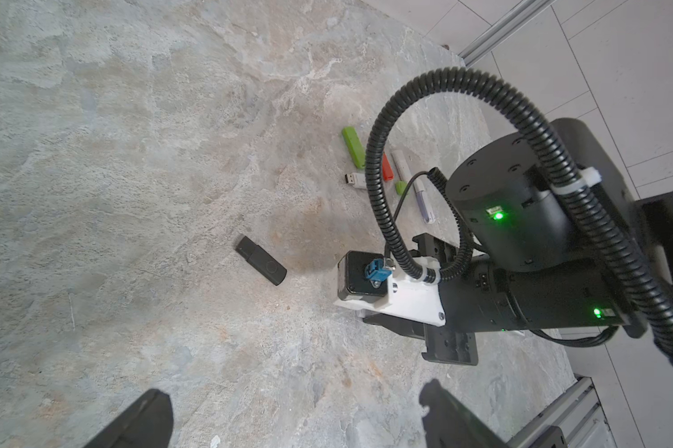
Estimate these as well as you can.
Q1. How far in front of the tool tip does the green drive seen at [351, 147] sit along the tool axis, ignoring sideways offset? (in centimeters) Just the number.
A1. 33.2

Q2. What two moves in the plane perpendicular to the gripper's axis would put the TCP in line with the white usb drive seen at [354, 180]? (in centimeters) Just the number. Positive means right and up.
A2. (7.0, -3.2)

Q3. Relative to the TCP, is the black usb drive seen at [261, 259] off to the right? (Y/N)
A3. N

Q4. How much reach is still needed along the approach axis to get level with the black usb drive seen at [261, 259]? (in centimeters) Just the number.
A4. 17.2

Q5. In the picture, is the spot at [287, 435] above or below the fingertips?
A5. below

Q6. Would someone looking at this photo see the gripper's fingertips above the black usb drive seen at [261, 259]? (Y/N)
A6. N

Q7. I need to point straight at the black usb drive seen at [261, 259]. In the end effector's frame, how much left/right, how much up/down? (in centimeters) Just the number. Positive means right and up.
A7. (-3.5, -6.0)

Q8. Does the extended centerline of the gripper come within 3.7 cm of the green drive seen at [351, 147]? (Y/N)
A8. N

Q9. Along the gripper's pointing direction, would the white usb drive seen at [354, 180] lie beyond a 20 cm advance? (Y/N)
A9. Y

